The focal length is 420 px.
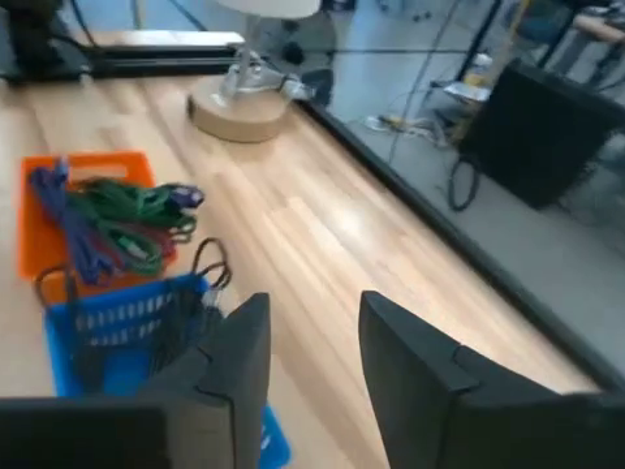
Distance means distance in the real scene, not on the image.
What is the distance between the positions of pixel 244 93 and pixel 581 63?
2.767 m

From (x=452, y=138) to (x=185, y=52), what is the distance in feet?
7.767

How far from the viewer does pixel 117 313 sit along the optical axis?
0.295 meters

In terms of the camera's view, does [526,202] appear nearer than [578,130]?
No

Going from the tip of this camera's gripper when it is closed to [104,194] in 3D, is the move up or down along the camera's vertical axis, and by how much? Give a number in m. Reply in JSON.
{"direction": "up", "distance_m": 0.053}

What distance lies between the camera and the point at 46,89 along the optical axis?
0.546 m

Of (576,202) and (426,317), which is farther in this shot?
(576,202)

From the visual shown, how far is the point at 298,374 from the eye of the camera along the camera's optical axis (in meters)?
0.351

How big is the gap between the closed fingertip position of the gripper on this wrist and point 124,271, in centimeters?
23.5

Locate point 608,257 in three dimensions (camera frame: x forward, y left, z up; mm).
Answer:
(2328, -1545, -120)

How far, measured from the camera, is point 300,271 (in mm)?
436

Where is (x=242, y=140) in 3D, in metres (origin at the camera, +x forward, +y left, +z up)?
(0.575, 0.097, 0.129)

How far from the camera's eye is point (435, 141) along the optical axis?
2.781 m

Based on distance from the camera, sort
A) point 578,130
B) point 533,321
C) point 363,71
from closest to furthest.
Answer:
point 533,321
point 578,130
point 363,71

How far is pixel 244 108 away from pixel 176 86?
14.6 centimetres

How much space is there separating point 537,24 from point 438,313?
3.165 metres

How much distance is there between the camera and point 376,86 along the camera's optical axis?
126.22 inches

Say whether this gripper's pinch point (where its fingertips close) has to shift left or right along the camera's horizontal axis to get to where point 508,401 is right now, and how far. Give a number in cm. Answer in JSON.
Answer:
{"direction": "right", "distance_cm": 2.5}

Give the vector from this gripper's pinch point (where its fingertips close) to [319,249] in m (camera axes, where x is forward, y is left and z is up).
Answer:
(0.359, -0.005, 0.003)

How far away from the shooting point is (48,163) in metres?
0.367

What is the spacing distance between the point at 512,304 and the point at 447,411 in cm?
47.1

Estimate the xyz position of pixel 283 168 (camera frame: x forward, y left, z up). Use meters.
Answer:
(0.564, 0.040, 0.088)

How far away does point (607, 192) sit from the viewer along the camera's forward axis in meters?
2.884

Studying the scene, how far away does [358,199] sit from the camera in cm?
55.9

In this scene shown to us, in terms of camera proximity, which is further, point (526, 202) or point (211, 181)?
point (526, 202)

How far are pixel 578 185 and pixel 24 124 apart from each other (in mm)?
3133

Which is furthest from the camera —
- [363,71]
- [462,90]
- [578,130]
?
[363,71]
